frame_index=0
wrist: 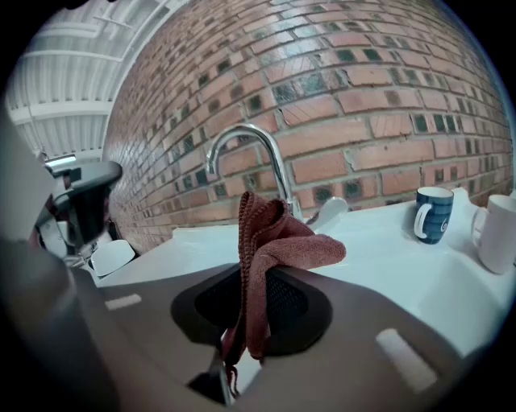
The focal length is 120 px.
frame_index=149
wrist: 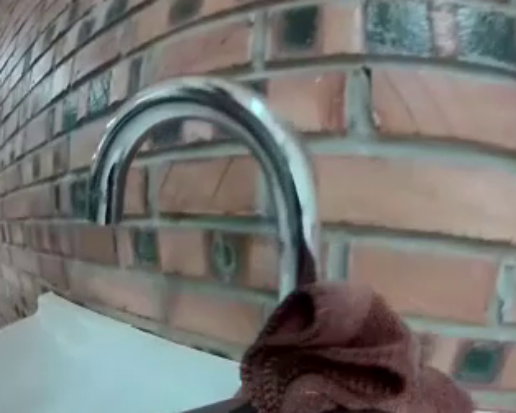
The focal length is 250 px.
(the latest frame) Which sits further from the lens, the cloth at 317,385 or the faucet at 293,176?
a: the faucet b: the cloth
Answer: a
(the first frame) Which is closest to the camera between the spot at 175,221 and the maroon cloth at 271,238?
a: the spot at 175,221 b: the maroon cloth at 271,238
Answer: b
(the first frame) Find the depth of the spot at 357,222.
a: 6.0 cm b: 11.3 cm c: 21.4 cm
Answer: c
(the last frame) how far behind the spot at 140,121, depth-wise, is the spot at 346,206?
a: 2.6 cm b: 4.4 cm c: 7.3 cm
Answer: b
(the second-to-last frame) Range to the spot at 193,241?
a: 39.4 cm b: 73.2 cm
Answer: a
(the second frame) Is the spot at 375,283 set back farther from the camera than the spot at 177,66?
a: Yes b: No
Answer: b
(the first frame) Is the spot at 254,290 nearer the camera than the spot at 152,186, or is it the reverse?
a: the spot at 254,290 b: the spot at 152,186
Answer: a
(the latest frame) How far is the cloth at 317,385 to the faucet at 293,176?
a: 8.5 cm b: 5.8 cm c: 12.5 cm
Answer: a
